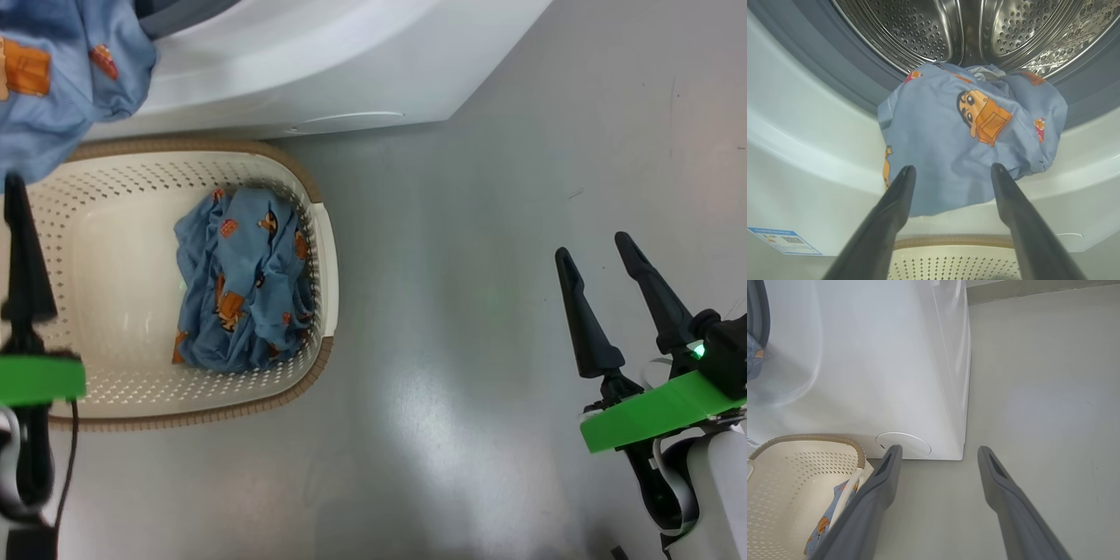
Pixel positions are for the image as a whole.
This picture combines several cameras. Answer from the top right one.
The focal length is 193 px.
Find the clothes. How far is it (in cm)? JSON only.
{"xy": [966, 140], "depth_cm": 13.1}
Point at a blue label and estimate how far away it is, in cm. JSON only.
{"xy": [784, 240], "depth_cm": 28.8}
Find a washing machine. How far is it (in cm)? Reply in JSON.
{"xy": [1098, 163], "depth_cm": 20.2}
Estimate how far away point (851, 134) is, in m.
0.172
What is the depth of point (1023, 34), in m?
0.430
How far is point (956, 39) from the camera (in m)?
0.429
